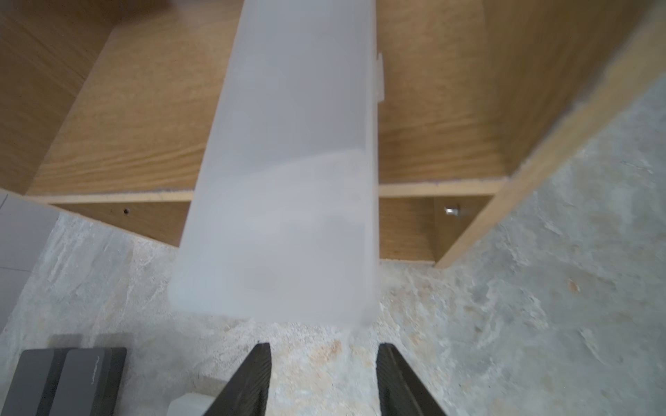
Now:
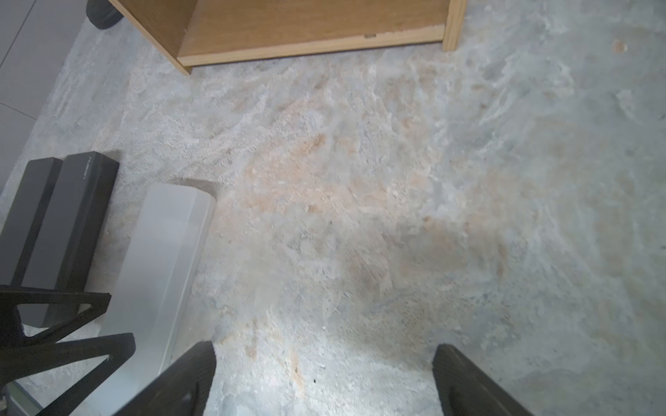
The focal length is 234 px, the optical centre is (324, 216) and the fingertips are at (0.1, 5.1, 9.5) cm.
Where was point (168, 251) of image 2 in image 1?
out of view
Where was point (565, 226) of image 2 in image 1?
out of view
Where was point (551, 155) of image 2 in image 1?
[543, 388]
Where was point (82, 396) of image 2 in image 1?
out of view
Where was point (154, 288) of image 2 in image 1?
out of view
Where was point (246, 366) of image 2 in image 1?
out of view
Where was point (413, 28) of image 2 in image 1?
[409, 259]
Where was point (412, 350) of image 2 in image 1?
out of view
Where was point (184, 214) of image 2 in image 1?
out of view
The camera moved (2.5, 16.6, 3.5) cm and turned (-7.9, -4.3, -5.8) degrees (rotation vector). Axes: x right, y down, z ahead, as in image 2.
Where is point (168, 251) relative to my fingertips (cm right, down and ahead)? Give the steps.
In image 1: out of view, so can't triangulate
Estimated depth ≈ 24.6 cm
Right of the camera ≈ -16.4 cm
Down from the camera ≈ 3.4 cm
Offset = (right, down, depth) - fingertips = (-16.4, 3.4, 24.6) - (0.1, 5.1, 9.5) = (-16.5, -1.7, 15.1) cm
If I closed now, would that point be between the fingertips? no
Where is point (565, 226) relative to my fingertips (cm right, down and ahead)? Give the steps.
In image 1: out of view, so can't triangulate
Estimated depth ≈ 15.2 cm
Right of the camera ≈ 15.8 cm
Down from the camera ≈ 0.6 cm
Offset = (right, down, depth) - fingertips = (15.8, 0.6, 15.2) - (0.1, 5.1, 9.5) = (15.7, -4.5, 5.7) cm
If I closed now, would that point be between the fingertips? no
